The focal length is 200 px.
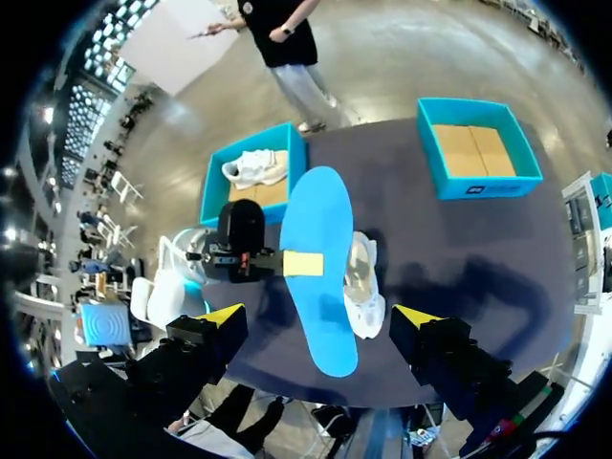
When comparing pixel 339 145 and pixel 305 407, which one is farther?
pixel 305 407

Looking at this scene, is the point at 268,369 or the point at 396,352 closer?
the point at 396,352

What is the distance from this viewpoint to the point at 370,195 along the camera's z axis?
59.9 centimetres

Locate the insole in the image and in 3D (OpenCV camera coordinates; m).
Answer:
(327, 309), at (0.009, 0.080, 0.207)

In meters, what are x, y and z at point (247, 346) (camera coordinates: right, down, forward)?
(-0.273, 0.420, 0.641)

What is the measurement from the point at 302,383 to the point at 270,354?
0.16 meters

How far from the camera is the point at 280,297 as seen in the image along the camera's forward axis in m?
0.63

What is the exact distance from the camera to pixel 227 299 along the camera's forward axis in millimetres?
706

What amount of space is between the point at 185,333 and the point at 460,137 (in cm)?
81.7

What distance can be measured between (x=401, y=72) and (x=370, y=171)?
201.0 centimetres

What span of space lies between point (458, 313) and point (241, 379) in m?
0.83

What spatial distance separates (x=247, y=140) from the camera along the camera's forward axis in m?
0.64

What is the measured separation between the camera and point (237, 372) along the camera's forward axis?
2.086ft

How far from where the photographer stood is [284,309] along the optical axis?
62.1cm

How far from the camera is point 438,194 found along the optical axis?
514mm

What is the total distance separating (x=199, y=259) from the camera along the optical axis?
0.24 meters

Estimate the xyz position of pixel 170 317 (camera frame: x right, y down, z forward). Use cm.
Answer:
(-24.6, 13.7, 24.5)

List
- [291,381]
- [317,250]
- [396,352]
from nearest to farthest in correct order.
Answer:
[317,250] < [396,352] < [291,381]
